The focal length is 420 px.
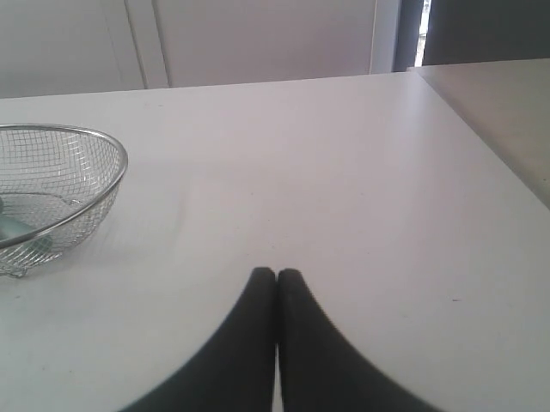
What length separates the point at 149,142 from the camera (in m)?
0.552

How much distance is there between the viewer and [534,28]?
90.3cm

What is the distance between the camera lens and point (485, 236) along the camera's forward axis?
1.205ft

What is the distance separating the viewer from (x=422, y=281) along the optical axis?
1.080 feet

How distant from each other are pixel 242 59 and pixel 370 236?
81.8cm

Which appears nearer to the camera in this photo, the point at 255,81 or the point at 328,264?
the point at 328,264

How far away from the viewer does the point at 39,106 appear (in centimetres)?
67.4

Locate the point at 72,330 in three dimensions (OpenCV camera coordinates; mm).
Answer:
(-146, 104, 311)

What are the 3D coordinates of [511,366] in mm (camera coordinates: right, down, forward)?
(149, 112, 269)

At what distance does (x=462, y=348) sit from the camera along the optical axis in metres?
0.281

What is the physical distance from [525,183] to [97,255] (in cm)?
42.4

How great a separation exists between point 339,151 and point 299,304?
420 millimetres

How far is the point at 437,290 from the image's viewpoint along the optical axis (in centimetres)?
32.1

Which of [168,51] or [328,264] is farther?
[168,51]

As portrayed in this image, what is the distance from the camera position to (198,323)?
31.0 centimetres

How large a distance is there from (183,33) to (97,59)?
22.7cm

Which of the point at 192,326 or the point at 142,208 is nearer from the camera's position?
the point at 192,326
